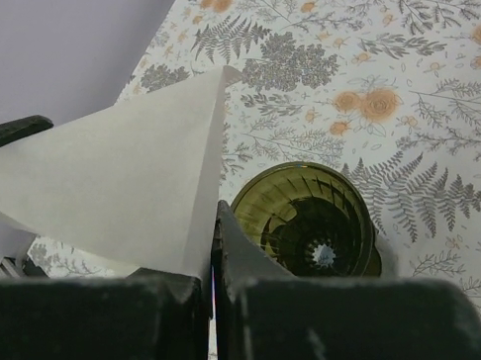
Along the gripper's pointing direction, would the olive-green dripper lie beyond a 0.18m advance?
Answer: no
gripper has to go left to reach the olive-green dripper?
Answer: no
